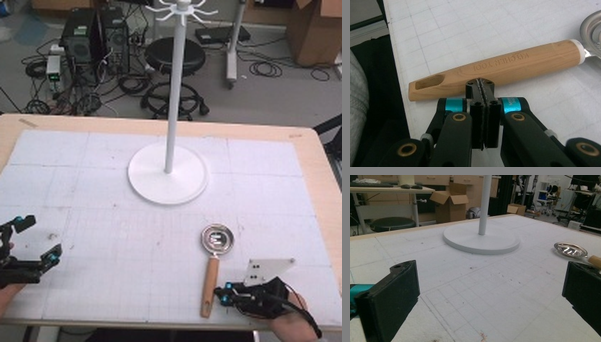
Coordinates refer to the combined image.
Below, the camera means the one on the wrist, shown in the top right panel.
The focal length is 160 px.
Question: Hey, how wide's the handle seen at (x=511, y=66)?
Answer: Something like 1.7 cm.

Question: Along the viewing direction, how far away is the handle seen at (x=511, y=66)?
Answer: Roughly 10.1 cm.

